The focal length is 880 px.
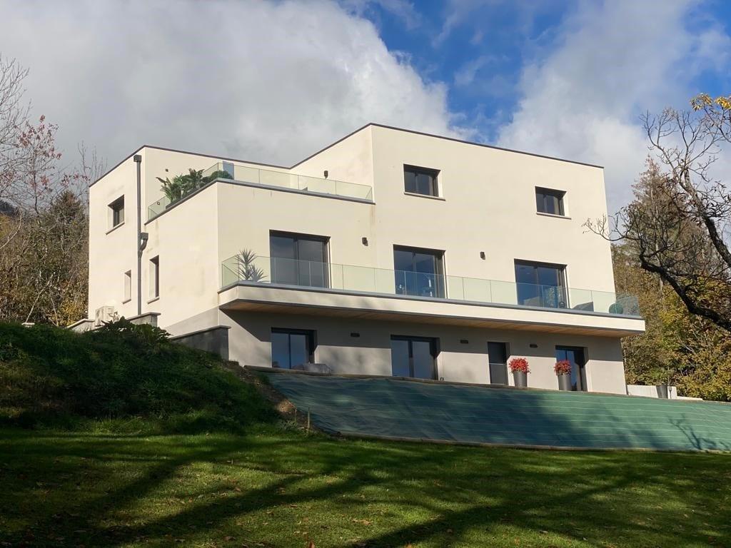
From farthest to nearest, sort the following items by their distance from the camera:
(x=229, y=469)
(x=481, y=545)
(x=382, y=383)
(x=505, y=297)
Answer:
(x=505, y=297), (x=382, y=383), (x=229, y=469), (x=481, y=545)

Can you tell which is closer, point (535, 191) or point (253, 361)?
point (253, 361)

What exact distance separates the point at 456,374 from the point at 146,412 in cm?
1545

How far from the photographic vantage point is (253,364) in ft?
82.9

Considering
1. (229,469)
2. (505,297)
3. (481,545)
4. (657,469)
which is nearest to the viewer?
(481,545)

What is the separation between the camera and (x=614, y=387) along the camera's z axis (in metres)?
32.5

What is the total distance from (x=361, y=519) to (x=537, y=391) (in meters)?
16.4

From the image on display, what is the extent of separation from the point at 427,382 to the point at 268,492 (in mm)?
13297

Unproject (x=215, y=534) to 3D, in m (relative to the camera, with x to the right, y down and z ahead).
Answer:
(-1.51, 2.62, 8.88)

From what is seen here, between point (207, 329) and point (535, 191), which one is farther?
point (535, 191)

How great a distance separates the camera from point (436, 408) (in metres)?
20.7

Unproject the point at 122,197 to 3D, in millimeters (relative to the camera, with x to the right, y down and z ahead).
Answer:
(-8995, -2840, 32625)

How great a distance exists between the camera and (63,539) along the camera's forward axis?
322 inches

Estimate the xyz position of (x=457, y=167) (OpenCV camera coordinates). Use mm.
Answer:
(3269, -3804, 31422)

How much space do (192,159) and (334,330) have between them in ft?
31.4

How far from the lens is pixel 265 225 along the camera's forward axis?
88.7 ft

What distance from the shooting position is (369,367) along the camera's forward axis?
2723cm

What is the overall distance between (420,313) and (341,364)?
2.96 metres

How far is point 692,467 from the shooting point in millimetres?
16594

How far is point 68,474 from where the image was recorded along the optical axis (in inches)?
410

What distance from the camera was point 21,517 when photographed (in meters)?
8.64

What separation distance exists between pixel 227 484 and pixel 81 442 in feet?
9.09

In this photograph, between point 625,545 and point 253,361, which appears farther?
point 253,361
